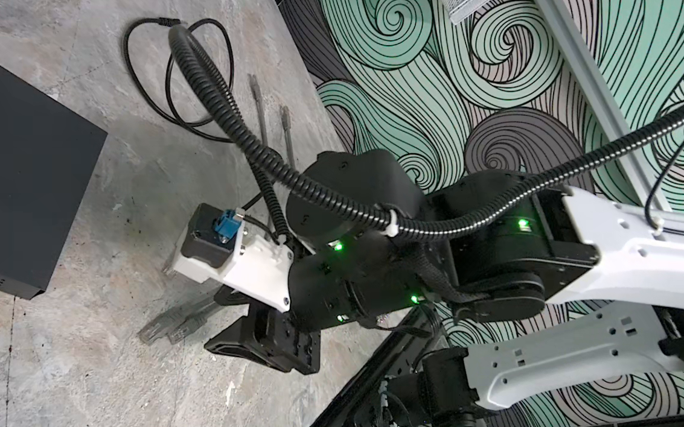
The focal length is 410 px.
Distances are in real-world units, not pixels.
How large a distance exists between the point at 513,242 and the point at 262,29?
0.663m

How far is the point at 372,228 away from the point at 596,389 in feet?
2.473

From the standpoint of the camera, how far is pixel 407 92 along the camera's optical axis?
0.850 meters

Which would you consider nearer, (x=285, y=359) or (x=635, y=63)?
(x=285, y=359)

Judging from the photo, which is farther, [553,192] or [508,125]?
[508,125]

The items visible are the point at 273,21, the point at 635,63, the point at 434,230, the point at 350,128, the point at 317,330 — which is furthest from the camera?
the point at 350,128

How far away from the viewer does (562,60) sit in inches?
28.95

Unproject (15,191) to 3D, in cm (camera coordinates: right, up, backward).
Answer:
(-24.8, 1.6, -28.0)

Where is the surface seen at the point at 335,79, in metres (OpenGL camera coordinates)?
(-0.021, 0.277, -0.909)

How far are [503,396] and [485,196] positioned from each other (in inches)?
11.61

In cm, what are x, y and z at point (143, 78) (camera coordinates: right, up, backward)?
(-24.1, 15.3, -46.7)

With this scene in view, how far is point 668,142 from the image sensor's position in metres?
0.695

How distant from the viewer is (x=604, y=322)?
0.433m

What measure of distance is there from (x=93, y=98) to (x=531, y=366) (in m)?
0.535

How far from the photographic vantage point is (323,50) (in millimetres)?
911

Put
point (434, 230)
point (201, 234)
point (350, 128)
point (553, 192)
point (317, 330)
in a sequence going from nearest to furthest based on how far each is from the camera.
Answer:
point (434, 230) < point (201, 234) < point (553, 192) < point (317, 330) < point (350, 128)

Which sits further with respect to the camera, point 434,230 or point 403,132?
point 403,132

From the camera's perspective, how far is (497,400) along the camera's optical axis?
0.477m

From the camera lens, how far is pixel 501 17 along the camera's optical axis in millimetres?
763

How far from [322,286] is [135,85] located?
1.096 ft

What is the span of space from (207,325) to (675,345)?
1.382 feet

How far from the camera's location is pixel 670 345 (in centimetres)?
38.4

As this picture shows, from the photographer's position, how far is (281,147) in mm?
652
